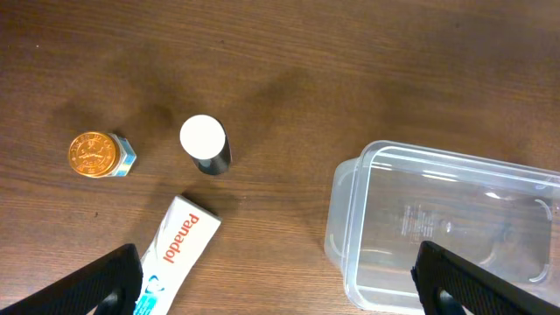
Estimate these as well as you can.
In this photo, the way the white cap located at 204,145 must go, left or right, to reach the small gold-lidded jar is left.
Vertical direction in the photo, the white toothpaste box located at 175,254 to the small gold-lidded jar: up.
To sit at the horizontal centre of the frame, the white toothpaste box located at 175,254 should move right.
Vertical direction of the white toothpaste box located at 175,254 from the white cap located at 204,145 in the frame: down
